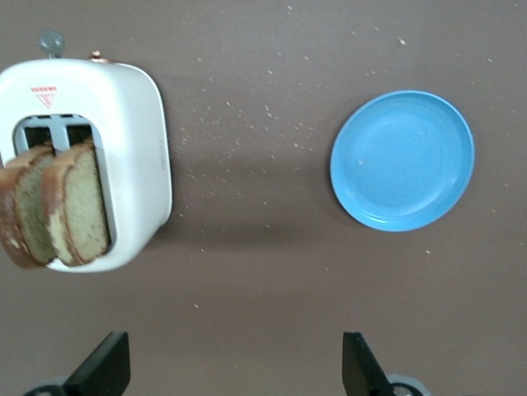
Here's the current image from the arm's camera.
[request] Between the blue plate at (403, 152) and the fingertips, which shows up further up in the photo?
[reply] the blue plate at (403, 152)
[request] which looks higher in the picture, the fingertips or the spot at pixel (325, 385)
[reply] the fingertips
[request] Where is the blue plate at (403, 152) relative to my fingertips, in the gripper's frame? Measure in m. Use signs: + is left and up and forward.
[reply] -0.213, 0.103, 0.359
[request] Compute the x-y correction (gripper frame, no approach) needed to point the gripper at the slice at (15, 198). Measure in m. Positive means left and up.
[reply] 0.194, 0.053
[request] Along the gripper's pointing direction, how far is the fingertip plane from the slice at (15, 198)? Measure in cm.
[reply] 14.0
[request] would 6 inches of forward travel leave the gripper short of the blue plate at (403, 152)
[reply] yep
